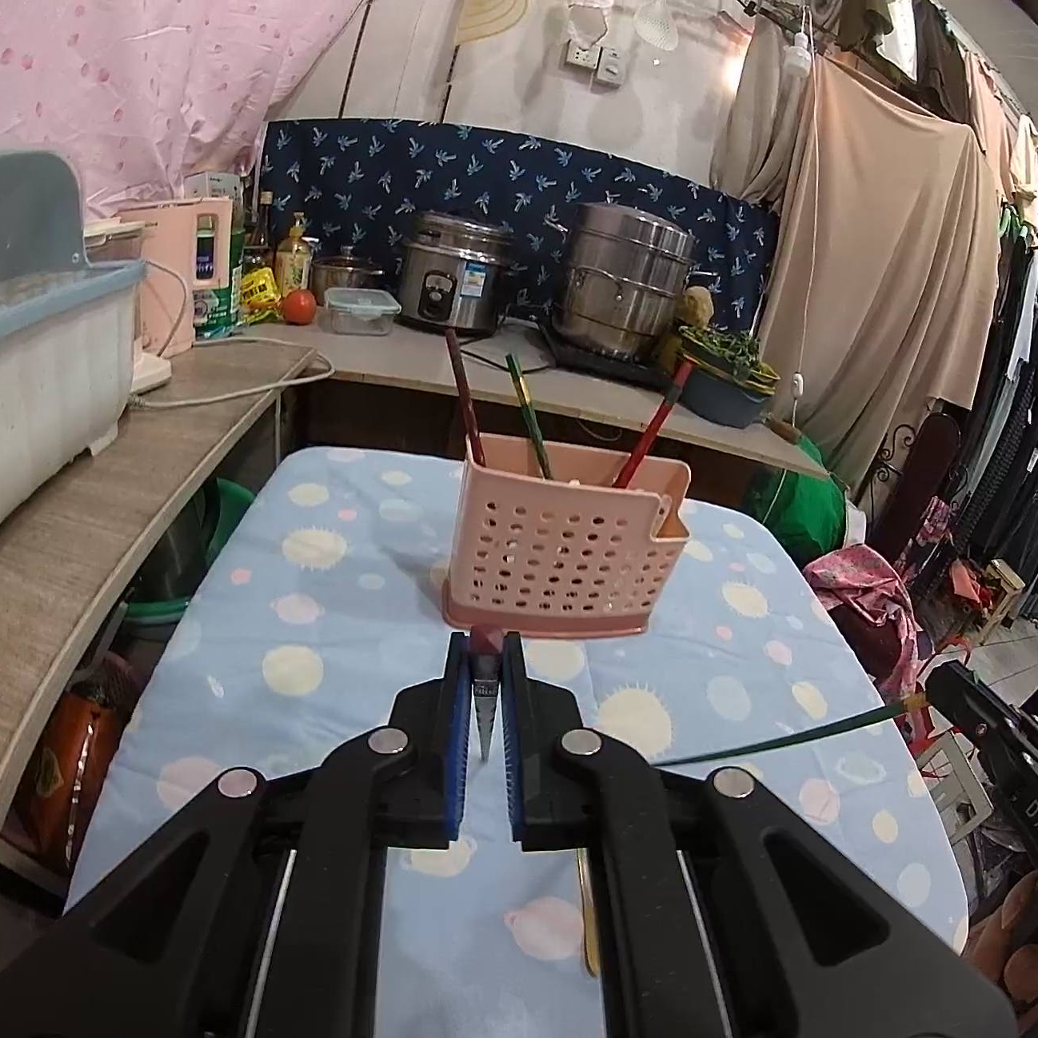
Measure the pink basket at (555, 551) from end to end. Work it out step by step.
Real span ~ 15.8 cm
Edges: (556, 637), (581, 446)
Apparent span = sqrt((581 - 556)**2 + (637 - 446)**2) = 193 px
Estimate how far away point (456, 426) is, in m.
0.93
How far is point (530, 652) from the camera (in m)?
0.38
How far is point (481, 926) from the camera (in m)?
0.20
